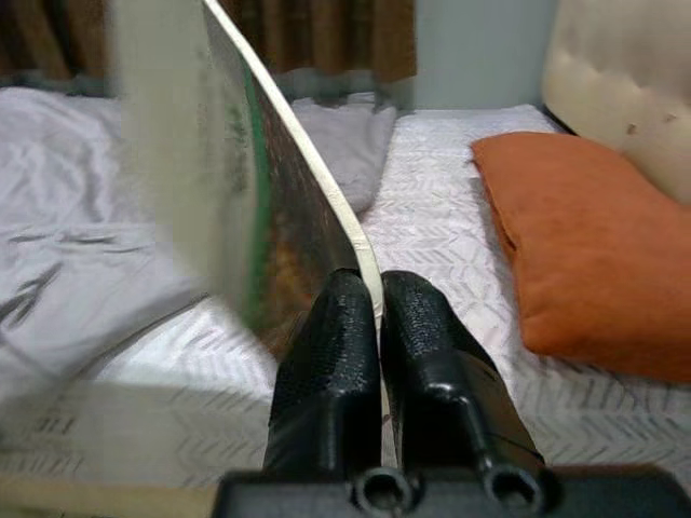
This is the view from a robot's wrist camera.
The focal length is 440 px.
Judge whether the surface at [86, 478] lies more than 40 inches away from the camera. No.
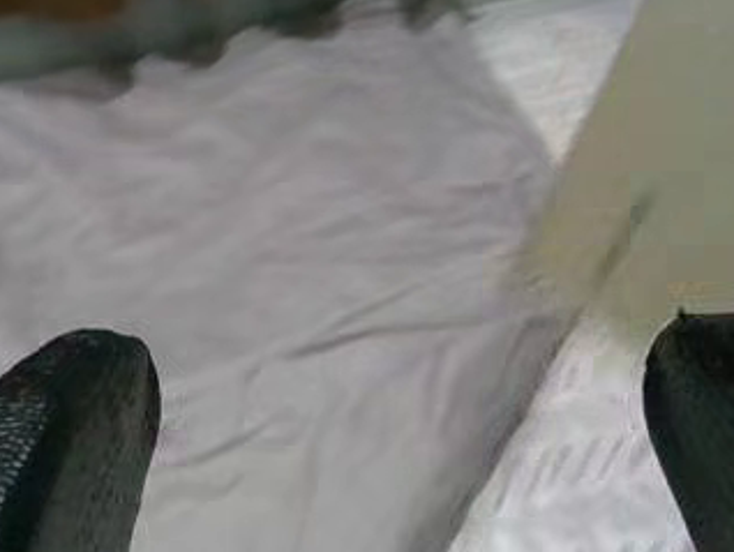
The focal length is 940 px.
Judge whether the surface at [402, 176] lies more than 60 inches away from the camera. No.
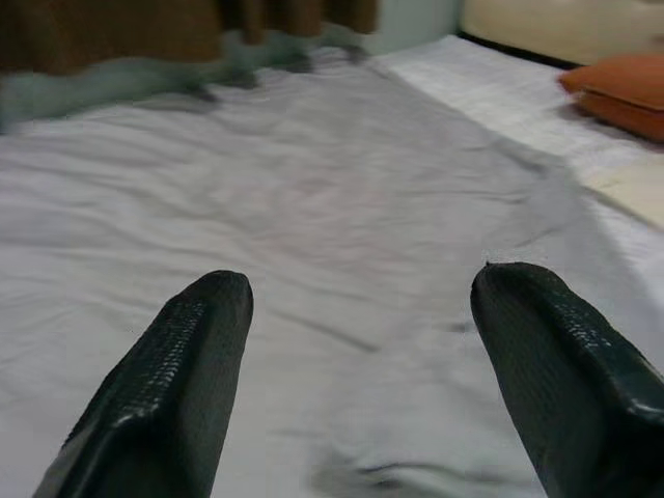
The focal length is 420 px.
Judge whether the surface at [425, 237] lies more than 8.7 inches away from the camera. Yes.
